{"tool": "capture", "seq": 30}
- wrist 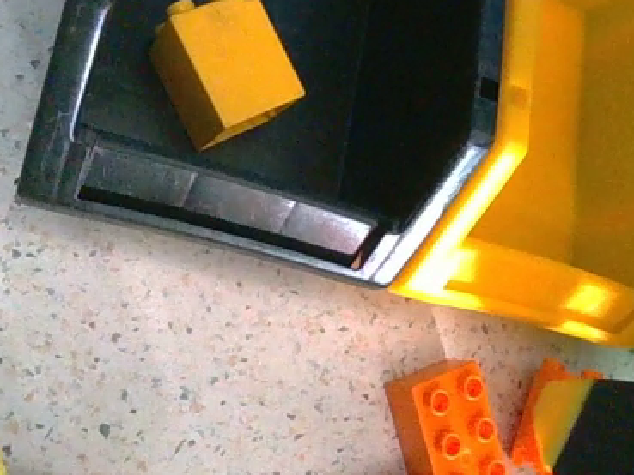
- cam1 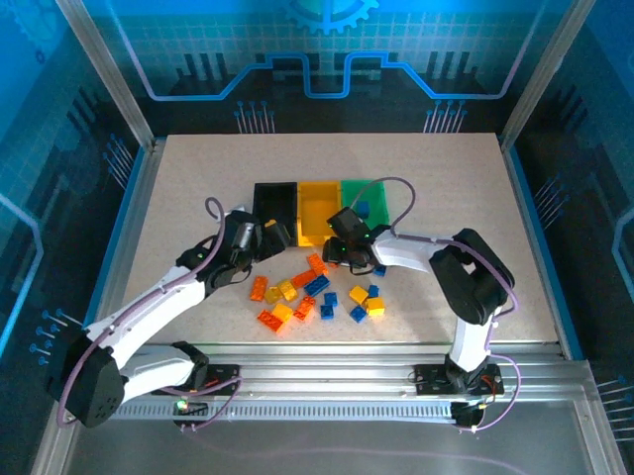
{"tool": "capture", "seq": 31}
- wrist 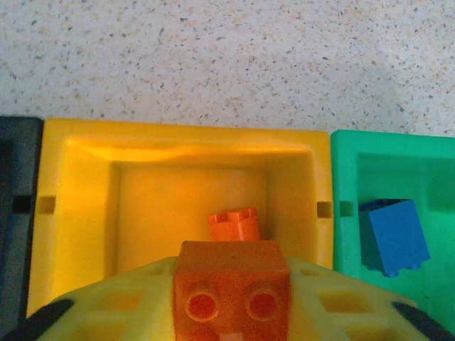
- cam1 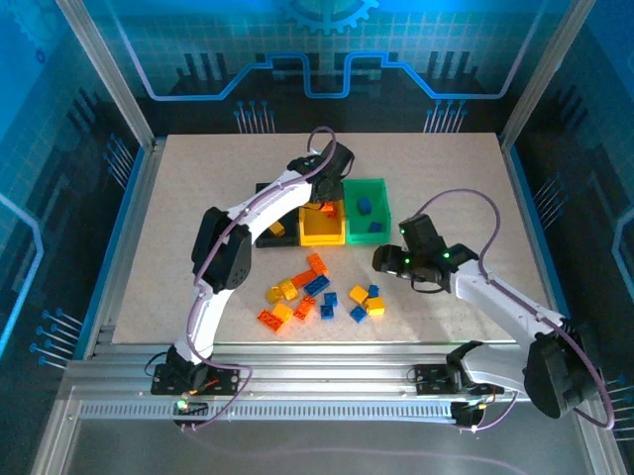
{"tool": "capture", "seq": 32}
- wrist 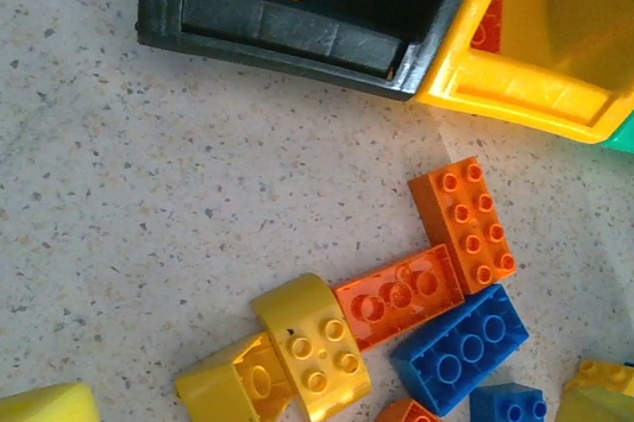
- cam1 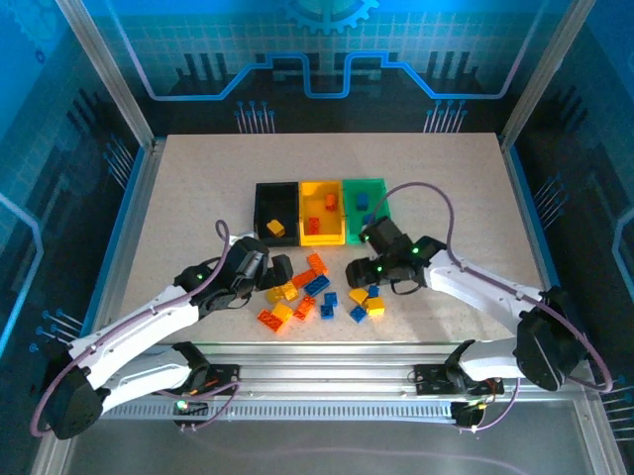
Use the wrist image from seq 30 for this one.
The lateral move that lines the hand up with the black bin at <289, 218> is 1.4 centimetres to the left.
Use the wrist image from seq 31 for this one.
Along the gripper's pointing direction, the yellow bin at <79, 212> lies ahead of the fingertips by 3.1 centimetres.
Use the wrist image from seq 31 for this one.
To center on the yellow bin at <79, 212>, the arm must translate left.
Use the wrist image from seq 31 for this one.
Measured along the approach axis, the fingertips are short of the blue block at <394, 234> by 6.5 centimetres.
